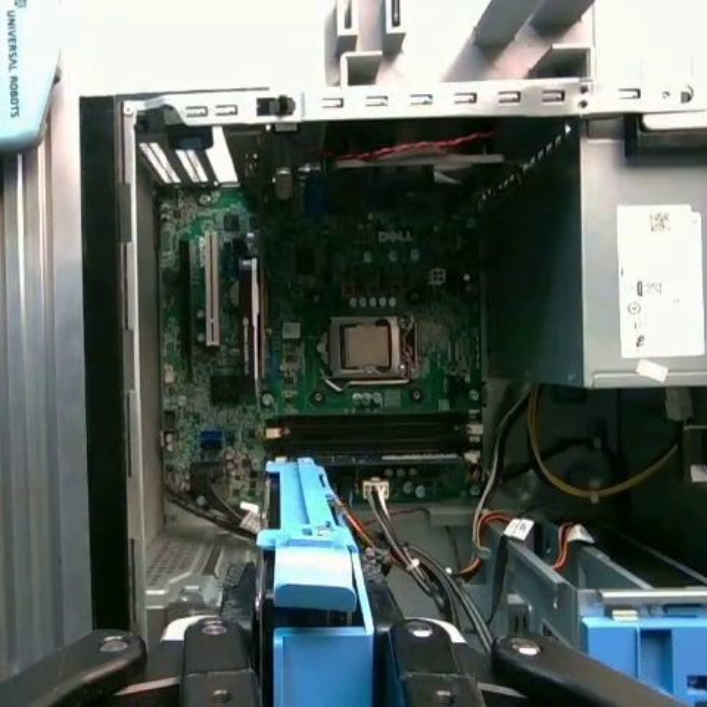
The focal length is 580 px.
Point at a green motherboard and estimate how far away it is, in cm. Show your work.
Location: (323, 315)
Opposite edges: (162, 346), (479, 341)
Size in pixels = √((479 − 162)² + (346 − 341)²) = 317 px
Real size ≈ 24.2 cm
Distance from the camera = focal length × real size / size in pixels = 580 × 24.2 / 317 = 44.3 cm
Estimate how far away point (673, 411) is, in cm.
36.2
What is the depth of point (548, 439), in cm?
44.9
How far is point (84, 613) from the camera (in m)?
0.47
